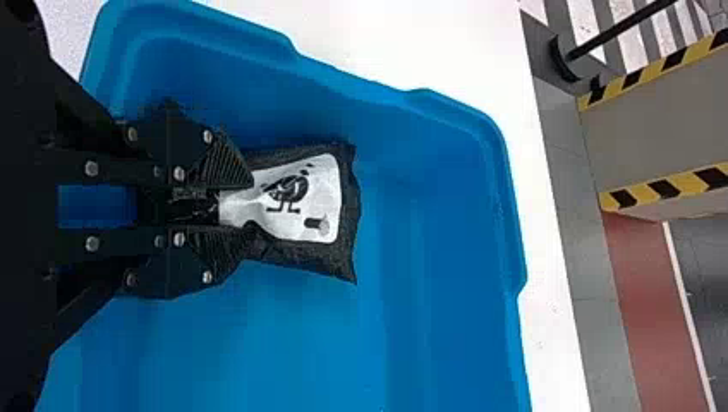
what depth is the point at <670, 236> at Roughly 2.58 m from the viewpoint.
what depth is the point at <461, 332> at Roughly 0.25 m from the viewpoint.
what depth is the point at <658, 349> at Roughly 2.06 m from the viewpoint.
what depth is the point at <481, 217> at Roughly 0.26 m from the viewpoint.
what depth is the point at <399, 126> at Roughly 0.24 m from the viewpoint.
